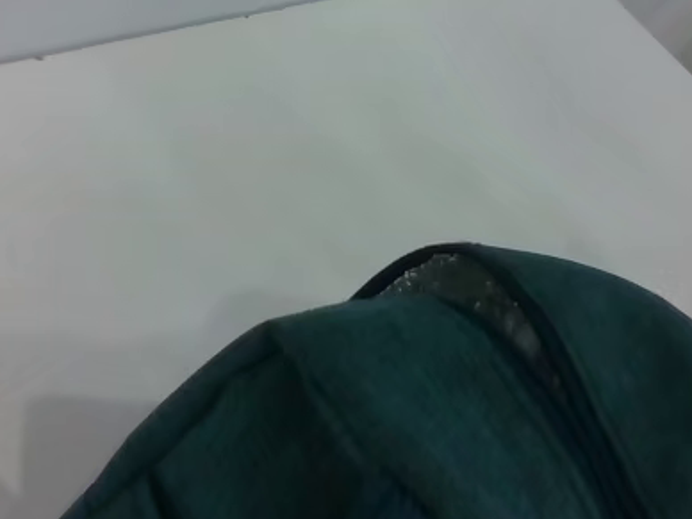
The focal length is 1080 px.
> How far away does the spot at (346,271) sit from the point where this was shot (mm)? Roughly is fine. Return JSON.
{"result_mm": 469}
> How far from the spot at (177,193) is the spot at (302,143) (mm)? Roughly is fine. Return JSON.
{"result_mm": 85}
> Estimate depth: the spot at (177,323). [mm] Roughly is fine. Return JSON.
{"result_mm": 401}
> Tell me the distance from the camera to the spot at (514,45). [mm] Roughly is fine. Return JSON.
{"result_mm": 672}
